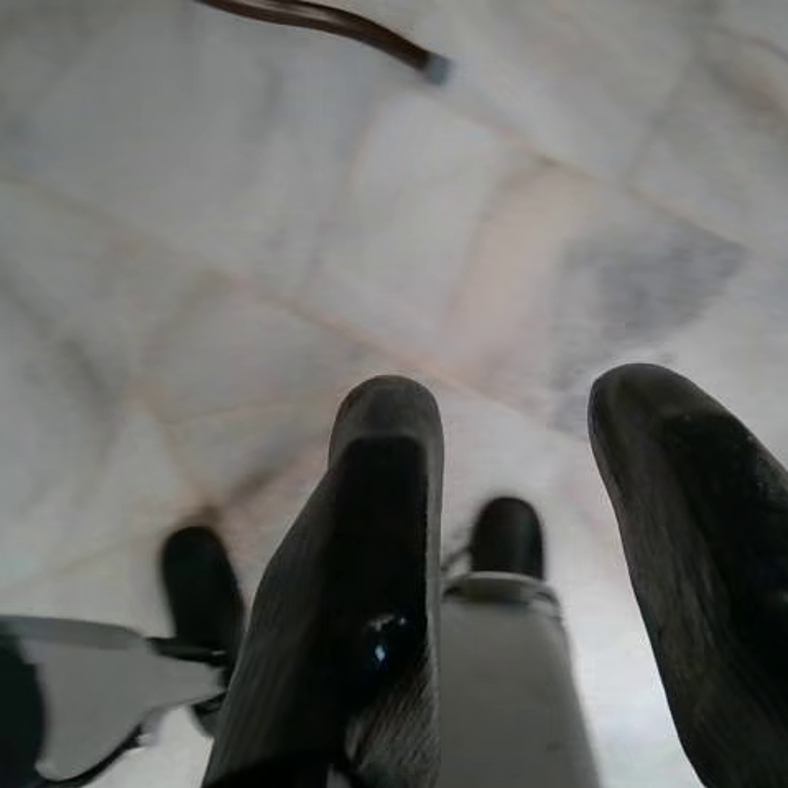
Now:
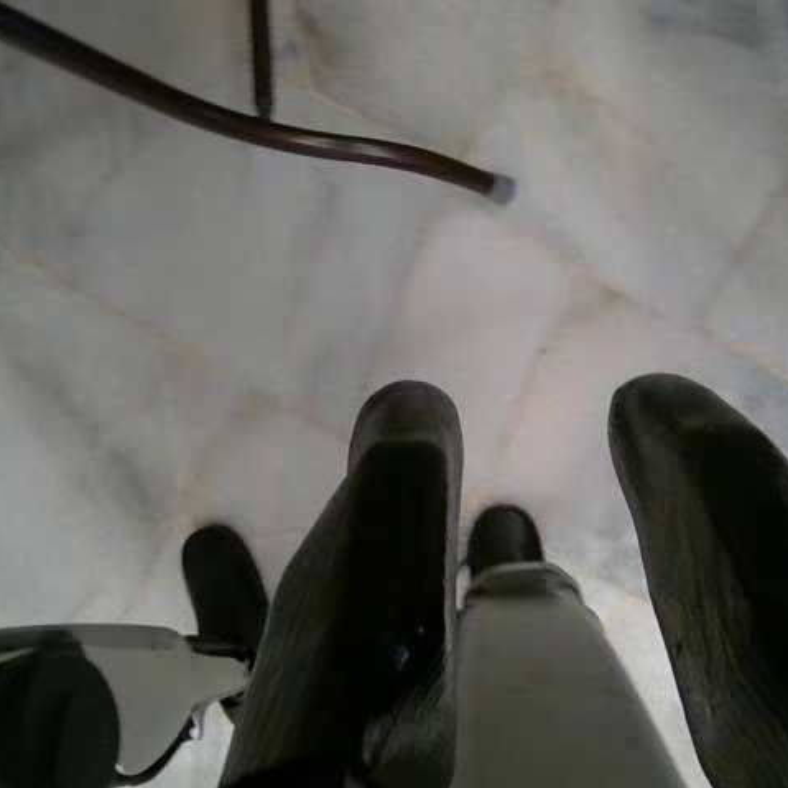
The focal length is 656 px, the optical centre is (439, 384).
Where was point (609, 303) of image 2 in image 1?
[544, 170]
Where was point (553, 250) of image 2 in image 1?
[489, 126]
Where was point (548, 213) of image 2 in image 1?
[482, 92]
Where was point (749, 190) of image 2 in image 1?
[664, 64]
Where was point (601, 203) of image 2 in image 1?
[530, 81]
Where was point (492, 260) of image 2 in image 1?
[432, 137]
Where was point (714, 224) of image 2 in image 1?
[635, 95]
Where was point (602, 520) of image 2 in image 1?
[551, 372]
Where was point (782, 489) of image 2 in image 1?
on the gripper
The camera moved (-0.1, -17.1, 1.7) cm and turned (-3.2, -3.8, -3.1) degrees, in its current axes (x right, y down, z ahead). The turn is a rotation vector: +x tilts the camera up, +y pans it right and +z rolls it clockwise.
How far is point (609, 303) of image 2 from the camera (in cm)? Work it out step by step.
In image 1: (544, 170)
Lens distortion: small
Without the rotation = (544, 170) rotated by (3.2, 3.8, 3.1) degrees = (605, 133)
Disparity in y = 133 - 303 = -170 px
Pixels from centre = 133 - 384 = -251 px
Depth = (focal length * move down - pixels from centre * move ahead) / disparity = (656 * (-17.1) - (-251) * 1.7) / (-170) = (-11217.6 - (-426.7)) / (-170) = -10790.9 / (-170) = 63.5 cm
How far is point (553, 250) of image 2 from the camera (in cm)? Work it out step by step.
In image 1: (489, 126)
Lens distortion: small
Without the rotation = (489, 126) rotated by (3.2, 3.8, 3.1) degrees = (550, 85)
Disparity in y = 85 - 250 = -165 px
Pixels from centre = 85 - 384 = -299 px
Depth = (focal length * move down - pixels from centre * move ahead) / disparity = (656 * (-17.1) - (-299) * 1.7) / (-165) = (-11217.6 - (-508.3)) / (-165) = -10709.3 / (-165) = 64.9 cm
